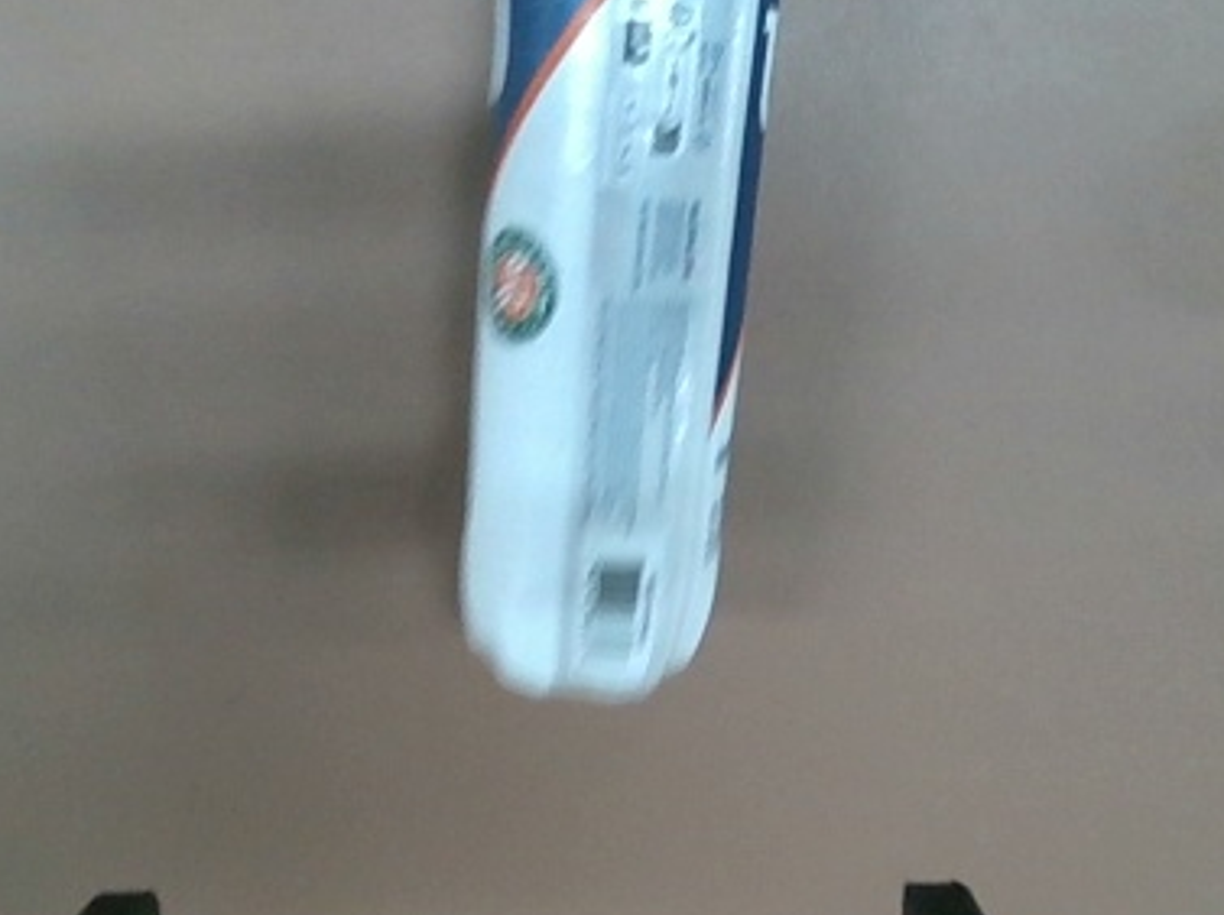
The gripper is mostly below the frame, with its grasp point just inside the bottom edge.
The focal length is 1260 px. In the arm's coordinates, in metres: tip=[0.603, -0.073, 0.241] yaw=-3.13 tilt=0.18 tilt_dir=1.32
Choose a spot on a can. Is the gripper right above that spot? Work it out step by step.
Can: at (634, 8)
Spot straight below the gripper: (601, 478)
Error right in the image ≈ 0.009 m
Error up in the image ≈ 0.120 m
Image right, in the arm's axes = (cos(yaw), sin(yaw)) = (cos(-3.13), sin(-3.13)) = (-1.000, -0.012)
Image up, in the arm's axes = (-sin(yaw), cos(yaw)) = (0.012, -1.000)
Move = error right × image right + error up × image up = 0.009 × (-1.000, -0.012) + 0.120 × (0.012, -1.000) = (-0.008, -0.120) m
New position = tip + move = (0.603, -0.073) + (-0.008, -0.120) = (0.595, -0.193) m
Distance to move = √((-0.008)² + (-0.120)²) = 0.120 m
Lined up (within 0.02 m)? 0.120 ≥ 0.02, so no
